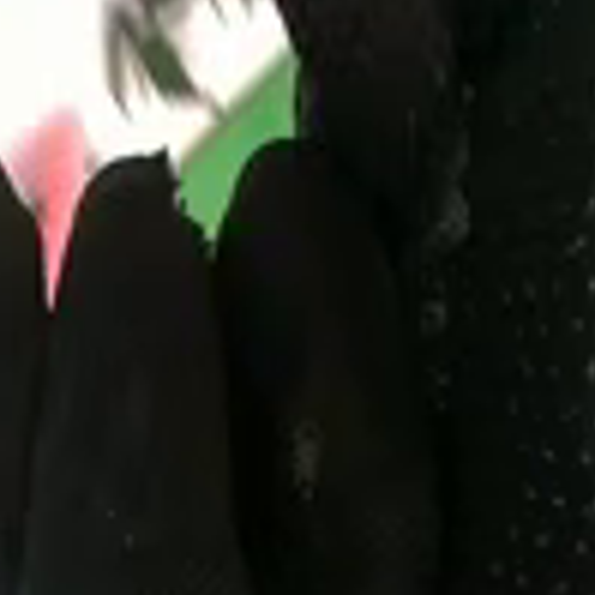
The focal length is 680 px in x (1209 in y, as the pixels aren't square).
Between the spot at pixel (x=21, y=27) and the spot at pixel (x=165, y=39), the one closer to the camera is the spot at pixel (x=21, y=27).
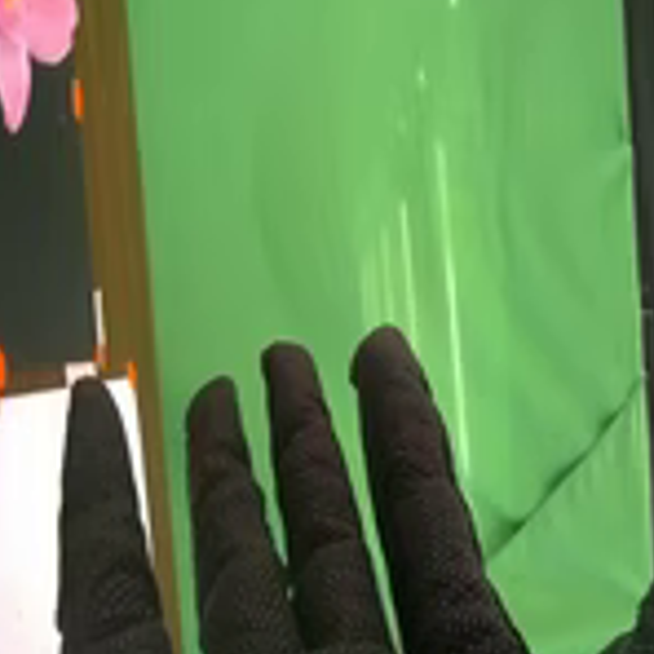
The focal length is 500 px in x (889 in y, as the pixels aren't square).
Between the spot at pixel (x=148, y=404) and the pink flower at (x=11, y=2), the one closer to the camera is the pink flower at (x=11, y=2).
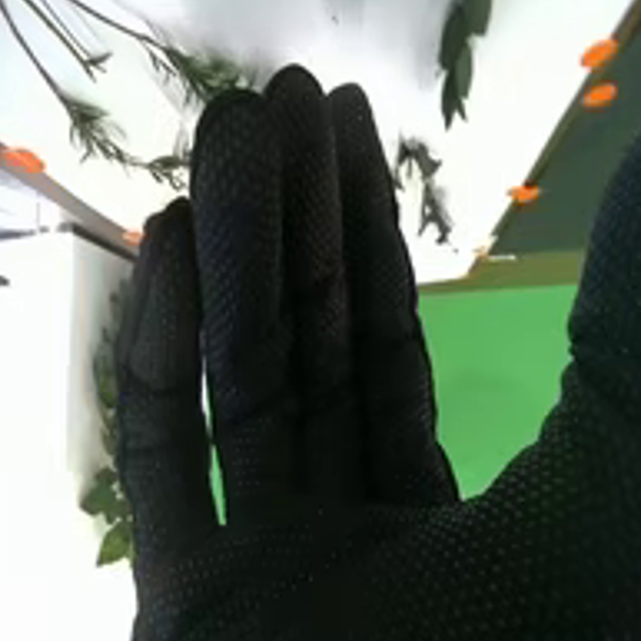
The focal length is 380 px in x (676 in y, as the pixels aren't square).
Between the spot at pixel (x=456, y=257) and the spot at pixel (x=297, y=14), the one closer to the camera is the spot at pixel (x=297, y=14).
